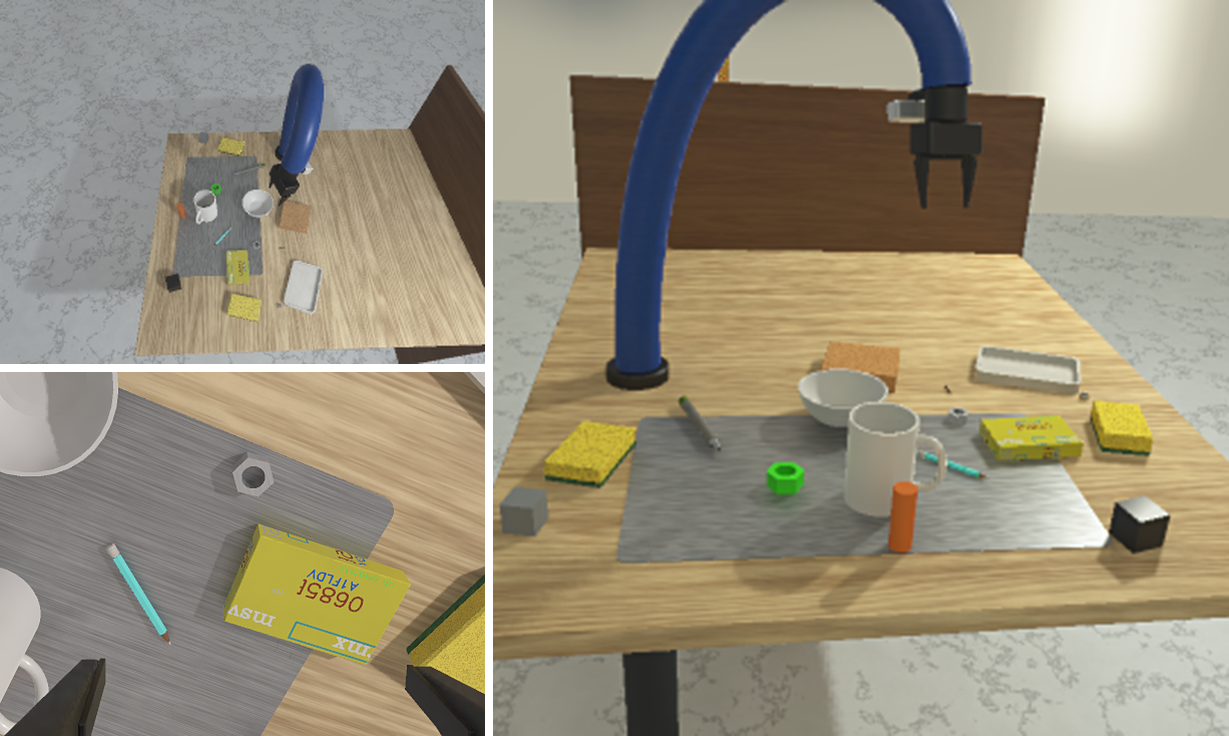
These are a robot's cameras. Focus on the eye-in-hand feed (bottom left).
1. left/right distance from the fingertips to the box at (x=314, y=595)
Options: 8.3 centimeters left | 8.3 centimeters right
8.3 centimeters right
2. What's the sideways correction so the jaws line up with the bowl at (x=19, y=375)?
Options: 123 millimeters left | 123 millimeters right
123 millimeters left
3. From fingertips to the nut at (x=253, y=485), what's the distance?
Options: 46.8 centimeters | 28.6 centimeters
28.6 centimeters
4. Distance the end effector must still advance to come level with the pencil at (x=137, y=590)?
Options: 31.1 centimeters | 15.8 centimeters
31.1 centimeters
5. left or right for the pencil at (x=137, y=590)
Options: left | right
left
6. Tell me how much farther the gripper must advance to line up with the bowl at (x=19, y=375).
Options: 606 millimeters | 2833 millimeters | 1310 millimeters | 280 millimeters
280 millimeters
